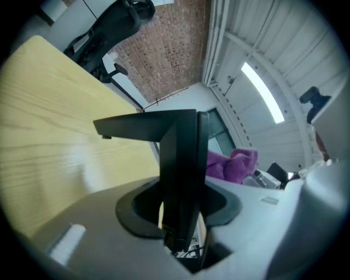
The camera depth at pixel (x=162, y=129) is 0.07 m.
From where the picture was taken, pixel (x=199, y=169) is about 0.07 m away.
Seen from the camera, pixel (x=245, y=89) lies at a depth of 1.39 m.
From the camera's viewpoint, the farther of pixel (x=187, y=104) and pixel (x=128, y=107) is pixel (x=187, y=104).
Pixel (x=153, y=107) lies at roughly 2.60 m from the camera.
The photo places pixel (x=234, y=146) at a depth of 2.43 m.
